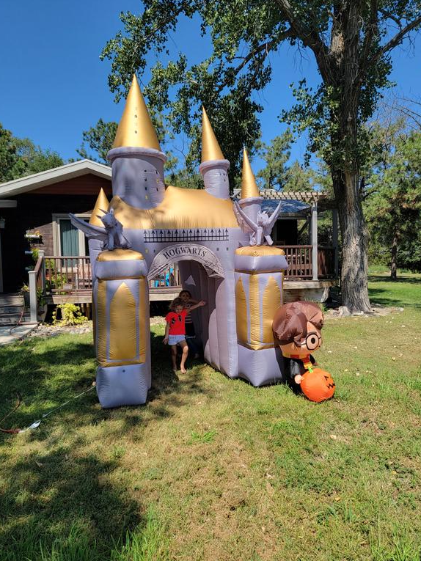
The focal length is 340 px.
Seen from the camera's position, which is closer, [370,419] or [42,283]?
[370,419]

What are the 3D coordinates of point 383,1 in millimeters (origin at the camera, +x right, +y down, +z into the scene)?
(5124, -8234, 10019)

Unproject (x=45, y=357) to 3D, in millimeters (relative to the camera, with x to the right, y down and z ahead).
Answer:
(-3198, 1495, 6640)

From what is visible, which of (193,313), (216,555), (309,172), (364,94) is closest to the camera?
(216,555)

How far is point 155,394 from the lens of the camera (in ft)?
16.1

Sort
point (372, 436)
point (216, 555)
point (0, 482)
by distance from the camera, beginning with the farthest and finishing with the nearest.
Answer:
point (372, 436) > point (0, 482) > point (216, 555)

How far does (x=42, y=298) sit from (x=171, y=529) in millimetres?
8885

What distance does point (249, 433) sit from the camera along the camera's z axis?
3.75 meters

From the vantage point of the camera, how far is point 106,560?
2180 mm

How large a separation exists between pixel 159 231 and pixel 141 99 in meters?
2.02

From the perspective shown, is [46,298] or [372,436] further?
[46,298]

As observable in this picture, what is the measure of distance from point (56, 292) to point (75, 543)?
359 inches

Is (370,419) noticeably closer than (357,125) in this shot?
Yes

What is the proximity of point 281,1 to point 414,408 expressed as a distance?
433 inches

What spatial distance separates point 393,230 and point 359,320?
50.4ft

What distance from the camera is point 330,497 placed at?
279 cm

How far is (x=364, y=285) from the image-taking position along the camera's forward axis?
443 inches

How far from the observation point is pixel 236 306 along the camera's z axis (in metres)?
5.25

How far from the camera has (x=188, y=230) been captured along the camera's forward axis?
5.02 metres

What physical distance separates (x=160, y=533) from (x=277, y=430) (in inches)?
68.7

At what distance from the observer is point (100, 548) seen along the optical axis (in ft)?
7.49

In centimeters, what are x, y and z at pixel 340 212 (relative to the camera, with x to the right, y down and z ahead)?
(445, -233, 1161)

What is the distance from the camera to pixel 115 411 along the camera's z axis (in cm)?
431
